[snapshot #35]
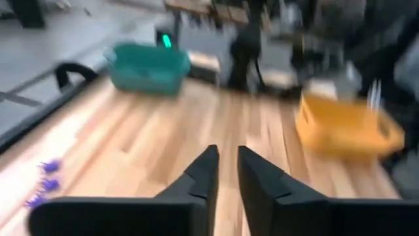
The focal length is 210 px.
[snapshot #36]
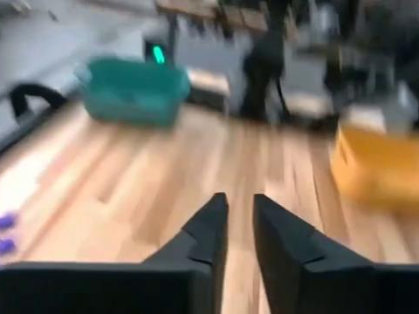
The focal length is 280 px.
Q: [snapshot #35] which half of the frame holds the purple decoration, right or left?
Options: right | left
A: left
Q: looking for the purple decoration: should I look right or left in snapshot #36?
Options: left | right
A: left
